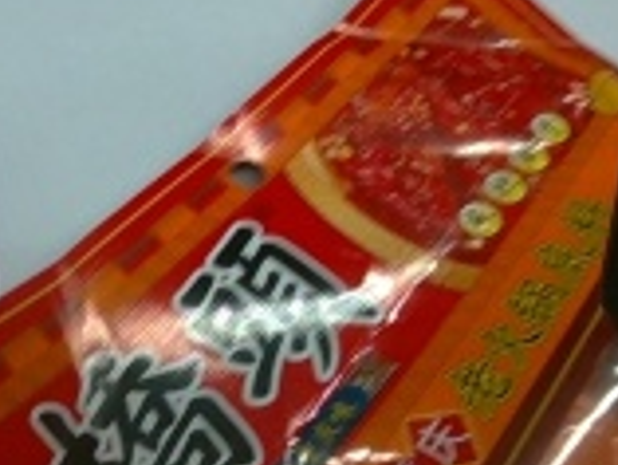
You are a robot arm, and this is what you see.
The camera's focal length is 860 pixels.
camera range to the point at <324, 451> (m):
0.145
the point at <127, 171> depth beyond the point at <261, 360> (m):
0.031
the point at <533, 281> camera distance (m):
0.171
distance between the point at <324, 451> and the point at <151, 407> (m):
0.030
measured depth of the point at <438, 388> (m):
0.155
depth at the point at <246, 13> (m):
0.221
